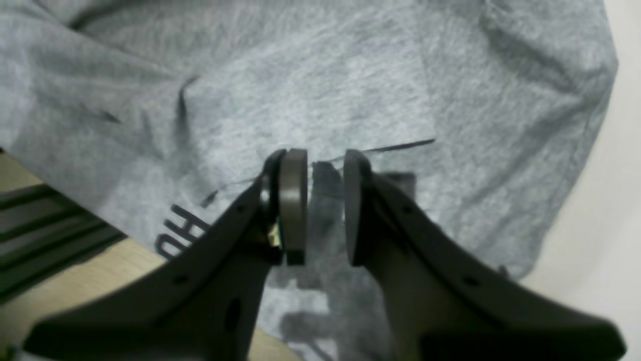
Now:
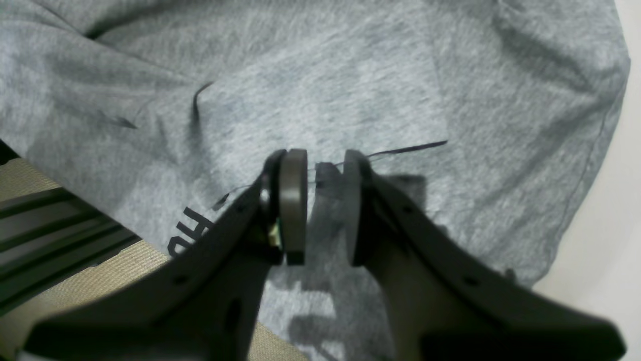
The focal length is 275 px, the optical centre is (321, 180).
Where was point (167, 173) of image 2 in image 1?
[153, 169]
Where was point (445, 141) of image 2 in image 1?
[433, 140]
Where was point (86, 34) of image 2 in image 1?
[69, 25]
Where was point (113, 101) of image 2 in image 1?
[96, 94]
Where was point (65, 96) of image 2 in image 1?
[47, 89]
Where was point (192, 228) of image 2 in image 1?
[180, 226]
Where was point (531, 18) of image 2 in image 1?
[517, 19]
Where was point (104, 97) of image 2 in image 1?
[88, 90]
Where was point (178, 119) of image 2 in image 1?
[163, 113]
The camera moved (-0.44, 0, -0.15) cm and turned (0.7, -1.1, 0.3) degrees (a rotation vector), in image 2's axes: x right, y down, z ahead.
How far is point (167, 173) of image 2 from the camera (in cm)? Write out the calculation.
In image 1: (153, 169)
Lens distortion: small
Without the rotation = (153, 169) rotated by (-0.7, 1.1, -0.3) degrees = (160, 173)
Disparity in x = 160 - 167 = -7 px, too small to triangulate
Depth ≈ 20.6 cm
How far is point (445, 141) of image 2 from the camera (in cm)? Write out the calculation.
In image 1: (433, 140)
Lens distortion: small
Without the rotation = (433, 140) rotated by (-0.7, 1.1, -0.3) degrees = (439, 143)
Disparity in x = 439 - 445 = -6 px, too small to triangulate
Depth ≈ 17.2 cm
